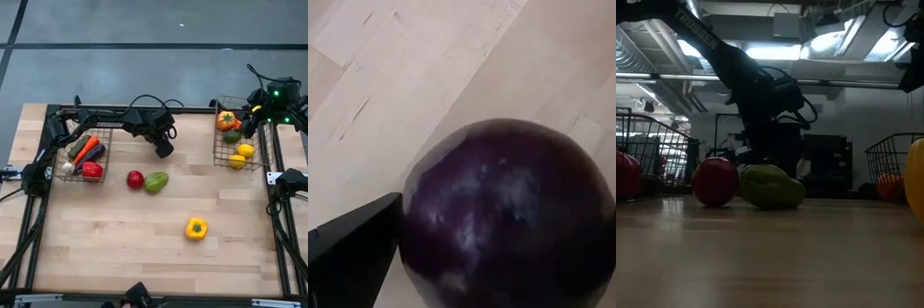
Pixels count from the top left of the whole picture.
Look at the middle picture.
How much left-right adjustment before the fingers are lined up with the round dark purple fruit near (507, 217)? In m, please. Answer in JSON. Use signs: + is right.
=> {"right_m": -0.004}
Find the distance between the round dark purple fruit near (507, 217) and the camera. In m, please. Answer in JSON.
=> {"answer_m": 0.073}
